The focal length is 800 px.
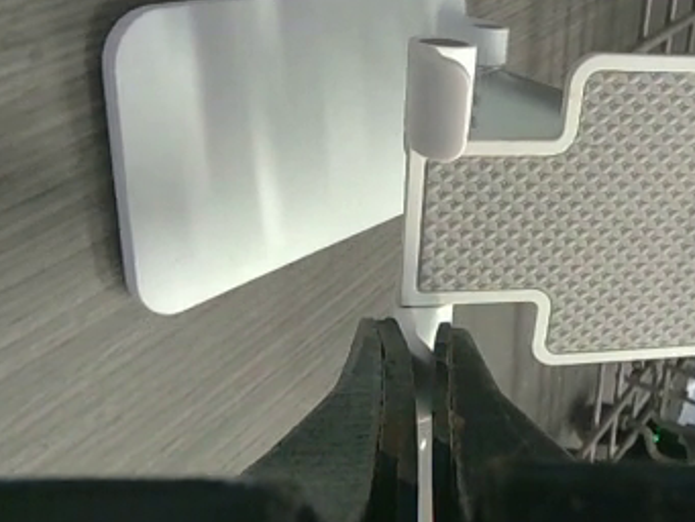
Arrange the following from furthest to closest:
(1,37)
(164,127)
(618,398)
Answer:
(618,398) → (164,127) → (1,37)

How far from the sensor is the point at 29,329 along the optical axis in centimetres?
16.4

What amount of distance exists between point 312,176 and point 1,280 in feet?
0.252

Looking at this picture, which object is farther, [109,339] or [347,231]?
[347,231]

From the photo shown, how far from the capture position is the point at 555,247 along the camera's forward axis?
0.150 m

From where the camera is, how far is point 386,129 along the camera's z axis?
0.217 metres

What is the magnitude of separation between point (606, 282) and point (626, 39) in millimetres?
240

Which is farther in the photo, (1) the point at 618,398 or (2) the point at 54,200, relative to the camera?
(1) the point at 618,398

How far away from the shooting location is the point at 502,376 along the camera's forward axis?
0.362 metres

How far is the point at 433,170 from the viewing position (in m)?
0.140

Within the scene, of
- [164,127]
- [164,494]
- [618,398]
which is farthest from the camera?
[618,398]

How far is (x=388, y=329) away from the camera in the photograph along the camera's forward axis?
13.6 cm

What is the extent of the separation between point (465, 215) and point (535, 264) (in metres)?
0.018

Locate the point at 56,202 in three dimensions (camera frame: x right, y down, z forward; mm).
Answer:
(-55, -11, 159)

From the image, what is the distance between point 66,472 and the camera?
0.183 m

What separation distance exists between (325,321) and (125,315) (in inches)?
2.85

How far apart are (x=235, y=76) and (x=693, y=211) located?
0.099 metres

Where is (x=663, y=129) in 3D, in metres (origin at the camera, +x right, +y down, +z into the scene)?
(0.058, -0.024, 0.140)

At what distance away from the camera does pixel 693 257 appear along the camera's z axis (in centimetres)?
15.3

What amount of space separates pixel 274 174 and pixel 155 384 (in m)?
0.057

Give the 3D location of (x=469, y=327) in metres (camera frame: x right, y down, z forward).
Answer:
(0.050, 0.026, 0.320)

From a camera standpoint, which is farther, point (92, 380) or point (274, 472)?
point (92, 380)

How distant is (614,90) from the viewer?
0.447 feet
